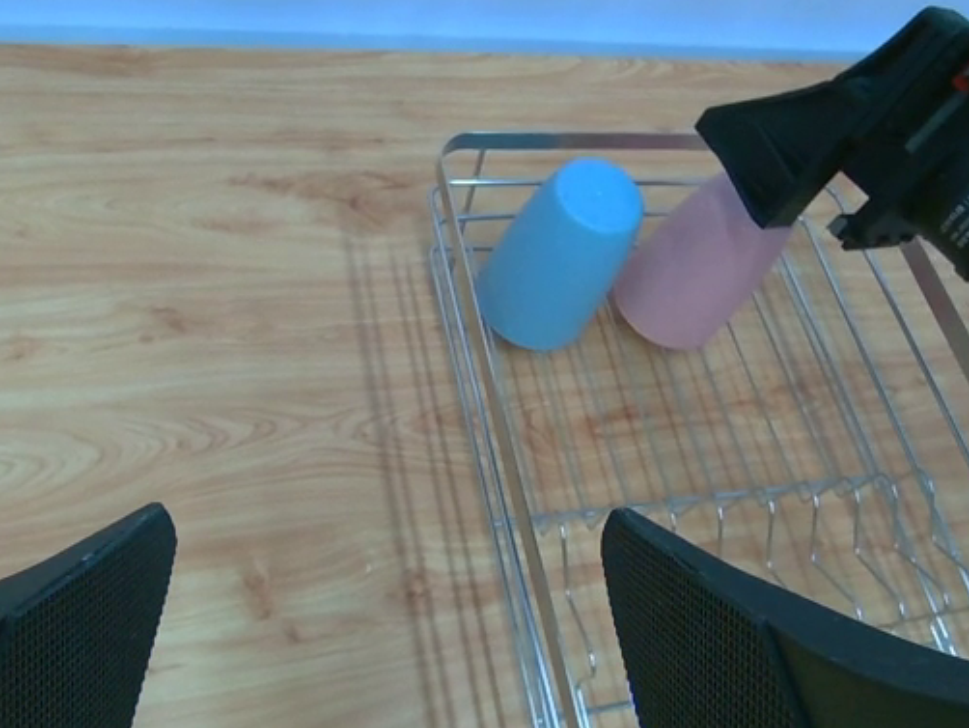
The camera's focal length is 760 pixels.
In image pixel coordinates, with x growing rightward, does the pink cup located at <703, 261> have a smaller x value than the blue cup located at <554, 265>?
=> no
After img = np.flipud(img), which side of the pink cup located at <703, 261> is the blue cup located at <554, 265> on, right or left?
=> left
